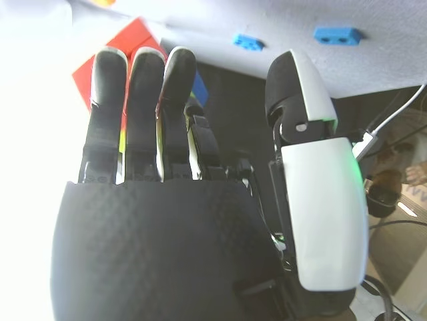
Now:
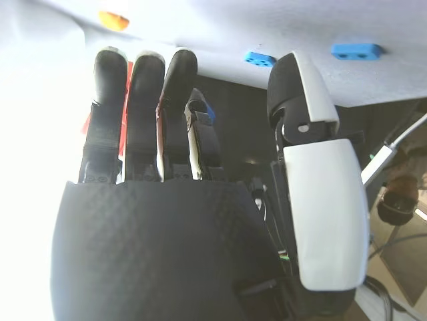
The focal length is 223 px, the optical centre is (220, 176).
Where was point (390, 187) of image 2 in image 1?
[375, 180]
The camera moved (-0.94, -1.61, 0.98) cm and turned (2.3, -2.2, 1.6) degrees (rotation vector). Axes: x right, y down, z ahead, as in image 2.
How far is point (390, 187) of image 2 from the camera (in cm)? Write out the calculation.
In image 1: (375, 180)
Lens distortion: small
With the camera's turn undone = (375, 180) rotated by (-2.3, 2.2, -1.6) degrees = (388, 185)
Disparity in x = 388 - 390 = -2 px, too small to triangulate
Estimated depth: about 145.3 cm
